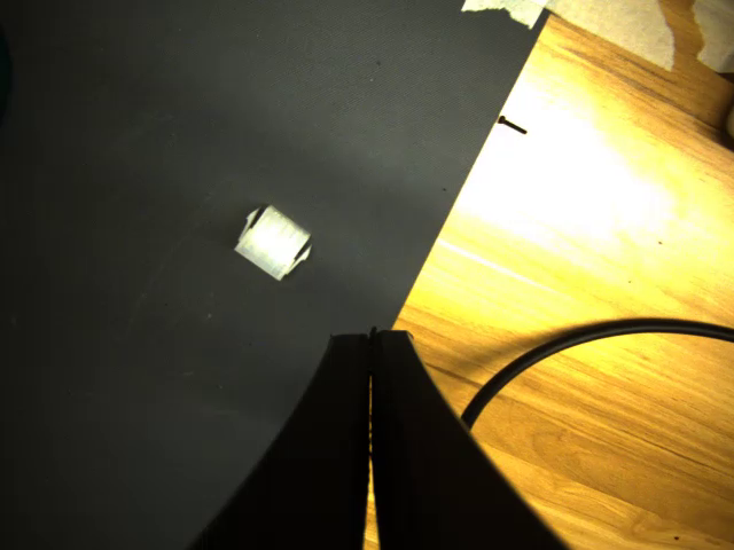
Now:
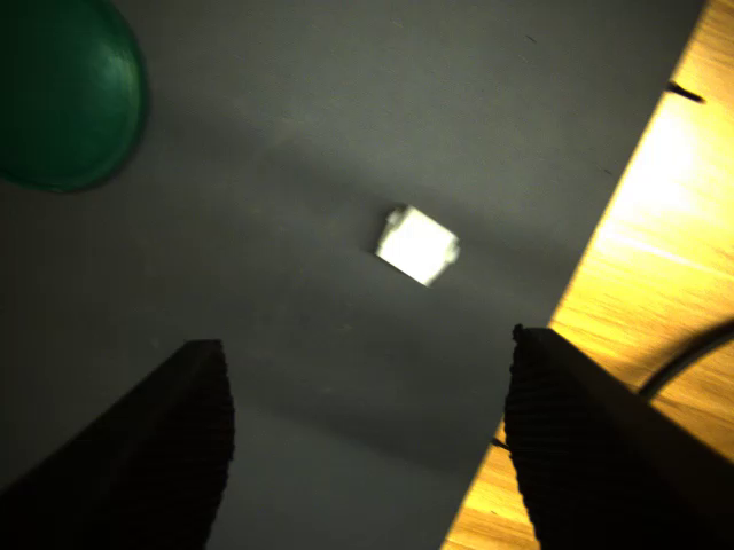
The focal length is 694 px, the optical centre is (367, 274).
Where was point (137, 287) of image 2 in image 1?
out of view
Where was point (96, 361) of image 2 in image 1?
out of view
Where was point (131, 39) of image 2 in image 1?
out of view
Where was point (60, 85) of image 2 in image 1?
out of view
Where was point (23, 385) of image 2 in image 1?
out of view
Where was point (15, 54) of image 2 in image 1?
out of view
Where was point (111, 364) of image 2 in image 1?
out of view
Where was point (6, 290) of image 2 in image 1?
out of view
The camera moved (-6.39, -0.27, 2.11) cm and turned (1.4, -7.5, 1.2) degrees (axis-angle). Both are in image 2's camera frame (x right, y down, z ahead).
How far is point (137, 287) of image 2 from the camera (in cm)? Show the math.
Match in image 1: out of view, so can't triangulate
Depth by eye ≈ 26.8 cm
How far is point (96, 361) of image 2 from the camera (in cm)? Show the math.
Match in image 1: out of view, so can't triangulate
Depth by eye ≈ 27.6 cm
